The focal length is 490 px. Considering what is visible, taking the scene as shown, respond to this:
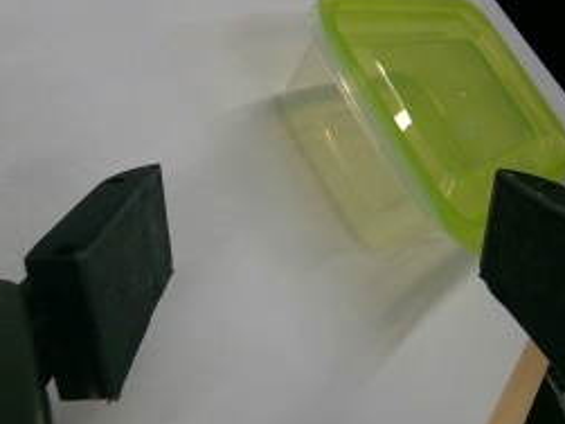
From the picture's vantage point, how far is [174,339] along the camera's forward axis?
0.141 meters

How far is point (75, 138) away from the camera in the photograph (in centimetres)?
15.3

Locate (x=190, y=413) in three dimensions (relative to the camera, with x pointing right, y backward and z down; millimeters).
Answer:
(-25, -133, 55)

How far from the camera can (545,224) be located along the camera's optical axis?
86mm

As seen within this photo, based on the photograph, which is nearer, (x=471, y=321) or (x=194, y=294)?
(x=194, y=294)

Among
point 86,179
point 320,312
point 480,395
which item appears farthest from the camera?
point 480,395

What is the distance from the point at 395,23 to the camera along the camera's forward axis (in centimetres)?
20.8

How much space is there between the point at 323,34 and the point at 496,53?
0.138 m

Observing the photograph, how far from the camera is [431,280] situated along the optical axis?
22.1 centimetres

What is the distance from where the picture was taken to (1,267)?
4.89 inches

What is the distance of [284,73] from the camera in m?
0.229

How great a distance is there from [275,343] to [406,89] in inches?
4.19

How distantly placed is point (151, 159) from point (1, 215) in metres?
0.050

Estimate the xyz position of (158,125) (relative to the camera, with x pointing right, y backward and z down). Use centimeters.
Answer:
(-4.3, -17.3, -3.1)

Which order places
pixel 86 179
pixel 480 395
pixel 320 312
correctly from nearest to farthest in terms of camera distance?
1. pixel 86 179
2. pixel 320 312
3. pixel 480 395

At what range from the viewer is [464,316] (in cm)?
22.3

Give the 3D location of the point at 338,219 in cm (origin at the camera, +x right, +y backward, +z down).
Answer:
(2.4, -20.4, 0.3)

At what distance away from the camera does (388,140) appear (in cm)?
16.1

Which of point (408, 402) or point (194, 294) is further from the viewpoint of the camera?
point (408, 402)

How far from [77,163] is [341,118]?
4.01 inches

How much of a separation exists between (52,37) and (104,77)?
0.021 m

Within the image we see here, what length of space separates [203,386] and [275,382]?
2.4cm

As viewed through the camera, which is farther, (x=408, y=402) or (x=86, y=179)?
(x=408, y=402)
